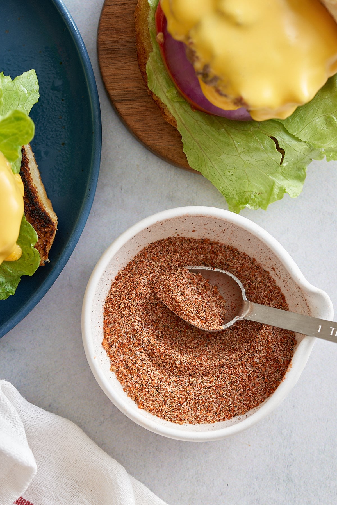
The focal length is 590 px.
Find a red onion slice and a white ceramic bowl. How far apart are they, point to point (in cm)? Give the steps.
Red onion slice: at (188, 74), depth ~ 22.6 cm
White ceramic bowl: at (225, 235), depth ~ 26.7 cm
Offset in the image plane ~ 6.3 cm
Depth offset = 26.7 - 22.6 = 4.1 cm
Total distance = sqrt(offset in the image plane**2 + depth offset**2) = sqrt(6.3**2 + 4.1**2) = 7.5 cm
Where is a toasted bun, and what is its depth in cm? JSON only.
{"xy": [38, 204], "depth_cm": 25.9}
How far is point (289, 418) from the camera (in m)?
0.28
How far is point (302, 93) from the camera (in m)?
0.21
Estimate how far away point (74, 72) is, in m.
0.26
